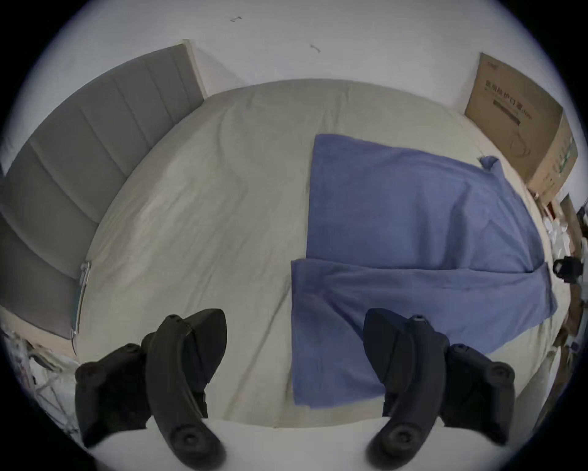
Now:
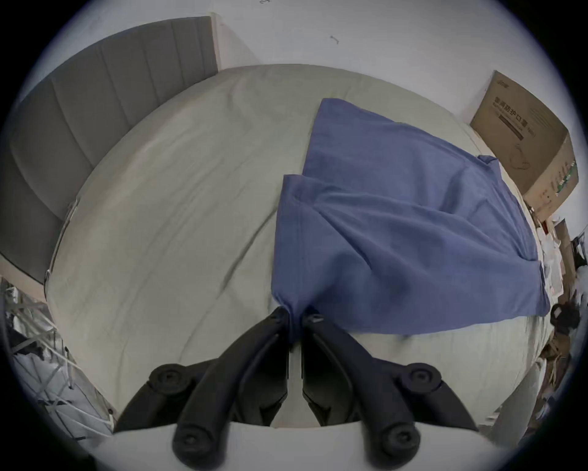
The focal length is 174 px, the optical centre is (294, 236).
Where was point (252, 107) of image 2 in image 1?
[244, 155]
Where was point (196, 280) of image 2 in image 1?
[229, 360]
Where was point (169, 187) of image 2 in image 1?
[181, 267]
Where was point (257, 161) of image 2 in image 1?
[259, 236]
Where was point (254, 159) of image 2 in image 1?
[256, 233]
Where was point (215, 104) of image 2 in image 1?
[206, 151]
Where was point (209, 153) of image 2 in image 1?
[210, 225]
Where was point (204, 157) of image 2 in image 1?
[207, 230]
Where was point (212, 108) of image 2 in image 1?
[203, 157]
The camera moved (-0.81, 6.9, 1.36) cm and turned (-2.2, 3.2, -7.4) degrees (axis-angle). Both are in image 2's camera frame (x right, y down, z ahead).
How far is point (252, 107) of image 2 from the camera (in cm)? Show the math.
In image 1: (244, 155)
Lens distortion: too large to triangulate
Estimated depth ≈ 25.5 cm
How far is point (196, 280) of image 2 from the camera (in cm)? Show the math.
In image 1: (229, 360)
Lens distortion: too large to triangulate
Estimated depth ≈ 11.7 cm
